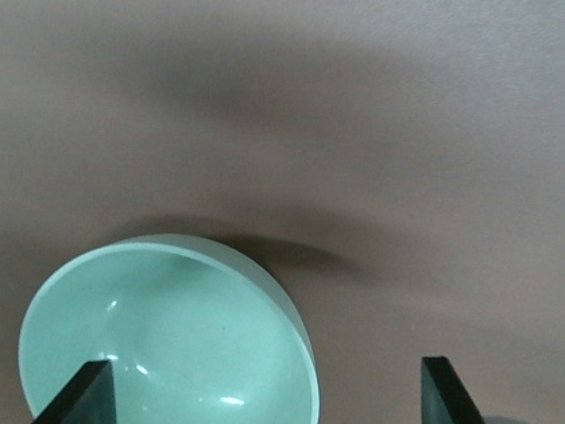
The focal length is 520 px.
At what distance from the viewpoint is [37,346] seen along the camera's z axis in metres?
0.251

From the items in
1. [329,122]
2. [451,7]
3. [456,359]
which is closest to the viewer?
[451,7]

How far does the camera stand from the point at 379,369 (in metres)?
0.271

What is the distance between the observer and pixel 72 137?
26.2 cm

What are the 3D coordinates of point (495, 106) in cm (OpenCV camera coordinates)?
(9.3, -4.6, 22.0)

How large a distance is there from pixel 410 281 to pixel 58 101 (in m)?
0.193

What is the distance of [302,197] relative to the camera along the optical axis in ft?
0.819

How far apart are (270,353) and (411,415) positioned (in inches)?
3.21

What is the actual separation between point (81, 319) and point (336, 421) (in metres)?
0.143

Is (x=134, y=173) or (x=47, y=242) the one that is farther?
(x=47, y=242)

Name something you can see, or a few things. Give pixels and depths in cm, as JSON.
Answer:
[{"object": "bowl", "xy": [181, 377], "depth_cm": 28.7}]

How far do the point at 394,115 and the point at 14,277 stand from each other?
223 mm

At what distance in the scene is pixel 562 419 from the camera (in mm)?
261

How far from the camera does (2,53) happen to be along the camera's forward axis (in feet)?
0.836

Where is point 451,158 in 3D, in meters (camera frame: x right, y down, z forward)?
(0.076, -0.024, 0.231)

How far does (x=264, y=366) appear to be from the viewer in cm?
27.3

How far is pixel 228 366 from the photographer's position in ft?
0.920

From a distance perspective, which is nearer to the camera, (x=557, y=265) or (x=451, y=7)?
(x=451, y=7)
